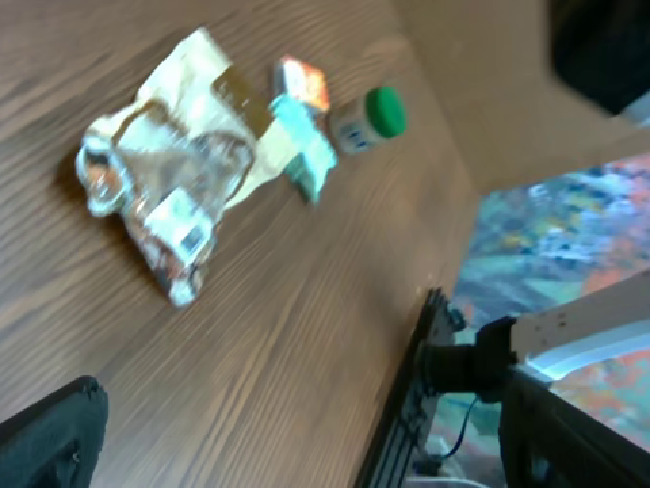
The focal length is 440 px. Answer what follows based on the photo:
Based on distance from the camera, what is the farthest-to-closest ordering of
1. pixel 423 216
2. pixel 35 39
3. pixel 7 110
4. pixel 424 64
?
pixel 424 64 > pixel 423 216 > pixel 35 39 > pixel 7 110

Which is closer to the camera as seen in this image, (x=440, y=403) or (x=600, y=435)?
(x=600, y=435)

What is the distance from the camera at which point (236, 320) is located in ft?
1.314

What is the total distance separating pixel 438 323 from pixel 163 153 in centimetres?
48.0

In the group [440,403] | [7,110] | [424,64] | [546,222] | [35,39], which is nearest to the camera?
[7,110]

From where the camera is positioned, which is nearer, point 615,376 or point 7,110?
point 7,110

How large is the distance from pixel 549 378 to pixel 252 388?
1.032 ft

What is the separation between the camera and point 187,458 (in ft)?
1.096

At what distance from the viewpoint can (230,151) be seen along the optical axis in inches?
15.92

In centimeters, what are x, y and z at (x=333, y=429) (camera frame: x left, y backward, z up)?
(-0.9, -47.3, -19.9)

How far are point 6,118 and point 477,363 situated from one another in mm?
526

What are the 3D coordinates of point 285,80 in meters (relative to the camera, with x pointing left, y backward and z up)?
(0.047, -0.506, 0.188)

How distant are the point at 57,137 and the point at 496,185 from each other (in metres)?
0.905

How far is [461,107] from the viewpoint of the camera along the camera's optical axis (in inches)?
37.03

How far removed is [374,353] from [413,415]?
9.3 centimetres

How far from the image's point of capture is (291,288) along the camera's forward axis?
1.541 feet

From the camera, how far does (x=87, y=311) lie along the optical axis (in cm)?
29.8

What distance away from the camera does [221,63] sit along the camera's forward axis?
42.3 cm

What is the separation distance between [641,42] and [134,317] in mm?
346

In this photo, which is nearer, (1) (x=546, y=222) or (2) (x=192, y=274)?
(2) (x=192, y=274)

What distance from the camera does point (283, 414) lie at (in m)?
0.421

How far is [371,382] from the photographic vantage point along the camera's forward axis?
1.793 ft

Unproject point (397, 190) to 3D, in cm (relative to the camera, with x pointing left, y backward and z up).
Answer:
(-11.4, -71.0, 8.5)
